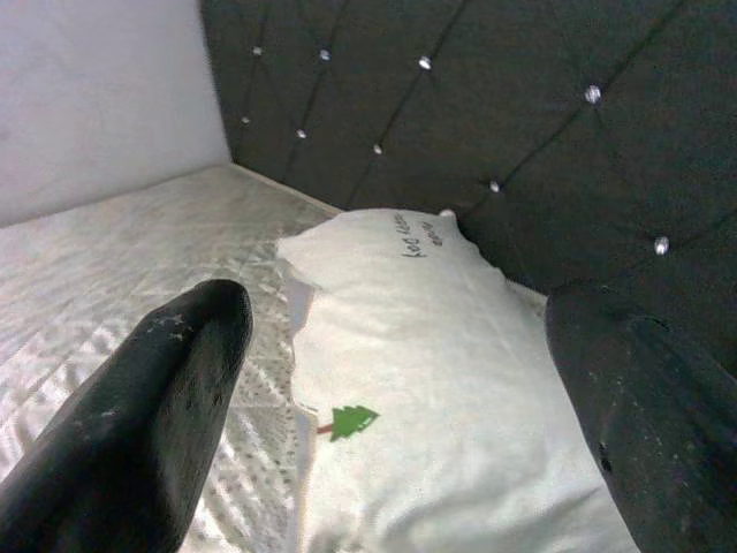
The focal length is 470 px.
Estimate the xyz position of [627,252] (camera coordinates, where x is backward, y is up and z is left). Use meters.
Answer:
(-0.660, 0.037, -0.362)

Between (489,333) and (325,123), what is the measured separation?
0.706m

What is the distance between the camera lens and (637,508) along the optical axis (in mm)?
72

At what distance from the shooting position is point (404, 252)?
61.8cm

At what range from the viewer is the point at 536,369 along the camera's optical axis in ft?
1.503

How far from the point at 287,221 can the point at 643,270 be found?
72.0 cm

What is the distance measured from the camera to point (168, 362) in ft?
0.221

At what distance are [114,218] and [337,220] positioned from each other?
0.682 m

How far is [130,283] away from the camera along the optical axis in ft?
2.900

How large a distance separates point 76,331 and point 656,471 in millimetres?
878

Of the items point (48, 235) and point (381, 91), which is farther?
point (48, 235)

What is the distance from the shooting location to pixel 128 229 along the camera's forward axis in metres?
1.074

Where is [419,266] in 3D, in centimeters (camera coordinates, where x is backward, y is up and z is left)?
(-58.6, 1.5, -6.0)

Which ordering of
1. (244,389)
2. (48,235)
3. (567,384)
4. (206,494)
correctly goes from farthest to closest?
1. (48,235)
2. (244,389)
3. (206,494)
4. (567,384)

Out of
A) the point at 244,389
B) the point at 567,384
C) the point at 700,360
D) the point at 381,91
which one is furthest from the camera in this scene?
the point at 381,91

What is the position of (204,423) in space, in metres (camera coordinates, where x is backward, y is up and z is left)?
(-0.079, -0.024, 0.028)

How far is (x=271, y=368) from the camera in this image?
0.679 metres

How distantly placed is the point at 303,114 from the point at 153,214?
0.440 meters

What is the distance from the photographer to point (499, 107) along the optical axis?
2.347 feet

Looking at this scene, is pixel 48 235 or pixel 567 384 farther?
pixel 48 235

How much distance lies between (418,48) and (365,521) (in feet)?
2.331

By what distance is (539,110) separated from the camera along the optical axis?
2.202ft

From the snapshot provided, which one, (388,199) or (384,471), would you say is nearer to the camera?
(384,471)
